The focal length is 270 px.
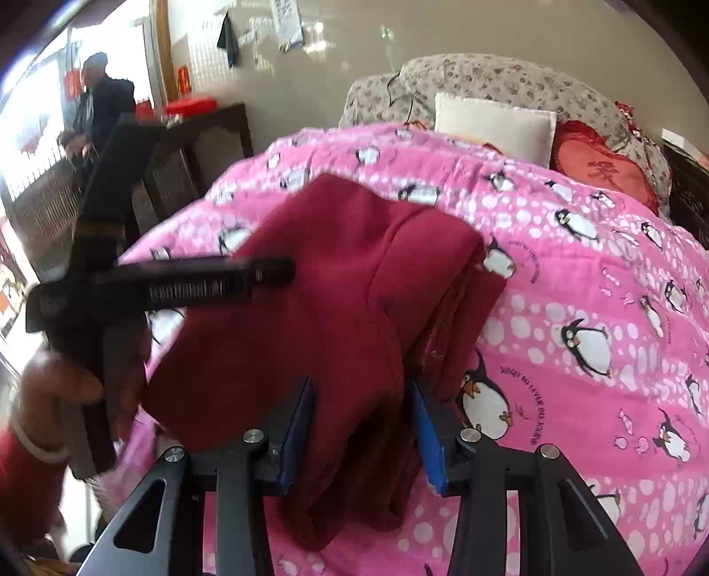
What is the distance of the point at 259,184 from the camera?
0.40 m

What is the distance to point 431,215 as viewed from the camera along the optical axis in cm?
18.9

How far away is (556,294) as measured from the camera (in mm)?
187

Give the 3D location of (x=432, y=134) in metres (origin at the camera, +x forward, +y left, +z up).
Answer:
(0.441, -0.151, 0.357)

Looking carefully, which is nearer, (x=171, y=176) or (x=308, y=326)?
(x=308, y=326)

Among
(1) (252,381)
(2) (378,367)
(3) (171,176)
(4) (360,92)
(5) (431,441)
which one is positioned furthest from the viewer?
(3) (171,176)

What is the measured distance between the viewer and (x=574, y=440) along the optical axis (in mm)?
115

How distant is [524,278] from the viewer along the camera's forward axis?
0.669ft

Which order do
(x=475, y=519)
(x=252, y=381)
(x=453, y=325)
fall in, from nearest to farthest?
1. (x=475, y=519)
2. (x=252, y=381)
3. (x=453, y=325)

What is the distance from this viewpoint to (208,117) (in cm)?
117.5

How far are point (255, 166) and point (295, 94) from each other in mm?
1217

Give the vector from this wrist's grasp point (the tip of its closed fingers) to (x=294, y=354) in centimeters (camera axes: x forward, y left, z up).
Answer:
(0.4, 3.2, 1.7)

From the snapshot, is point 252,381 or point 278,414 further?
point 252,381

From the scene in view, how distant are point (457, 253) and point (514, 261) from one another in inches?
4.26

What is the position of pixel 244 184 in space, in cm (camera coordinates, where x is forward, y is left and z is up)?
(44.1, 21.0, 24.6)

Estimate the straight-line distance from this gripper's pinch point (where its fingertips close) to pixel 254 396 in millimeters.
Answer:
55

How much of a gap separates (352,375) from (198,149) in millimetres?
2520

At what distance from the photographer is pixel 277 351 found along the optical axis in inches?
5.50

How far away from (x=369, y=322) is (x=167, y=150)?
1.70m

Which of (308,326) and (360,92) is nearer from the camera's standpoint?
(308,326)

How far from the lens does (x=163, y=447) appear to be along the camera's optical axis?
0.14 metres

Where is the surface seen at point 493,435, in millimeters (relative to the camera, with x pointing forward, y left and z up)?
(128, -77, -67)

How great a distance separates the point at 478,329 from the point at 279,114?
5.815 ft

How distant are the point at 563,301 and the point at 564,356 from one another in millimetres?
54

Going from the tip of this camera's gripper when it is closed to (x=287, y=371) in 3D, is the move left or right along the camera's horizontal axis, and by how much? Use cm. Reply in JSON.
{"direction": "left", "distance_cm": 3.5}

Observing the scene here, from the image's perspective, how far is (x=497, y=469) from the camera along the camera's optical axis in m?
0.06

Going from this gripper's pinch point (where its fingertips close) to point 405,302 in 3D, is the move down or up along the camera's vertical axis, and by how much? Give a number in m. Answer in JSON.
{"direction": "up", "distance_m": 0.042}
